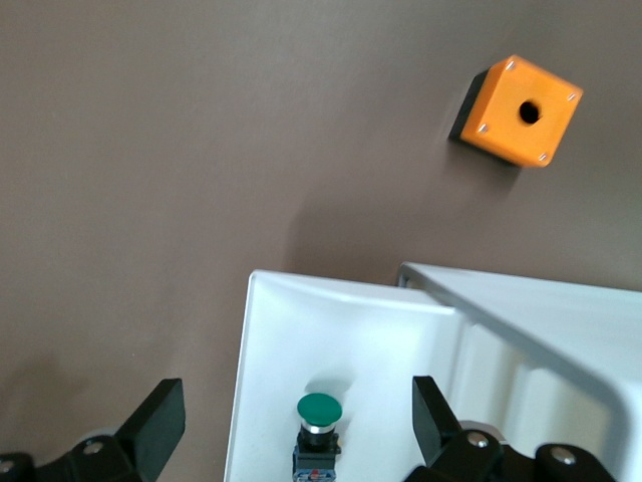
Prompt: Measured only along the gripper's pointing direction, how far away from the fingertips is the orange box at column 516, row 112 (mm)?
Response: 197 mm.

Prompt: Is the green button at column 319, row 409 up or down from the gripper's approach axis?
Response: Down.

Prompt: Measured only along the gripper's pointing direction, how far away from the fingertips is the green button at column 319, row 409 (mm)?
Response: 152 mm.

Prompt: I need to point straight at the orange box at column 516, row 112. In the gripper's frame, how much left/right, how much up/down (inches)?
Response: Right: 7.3 in, then up: 6.0 in.

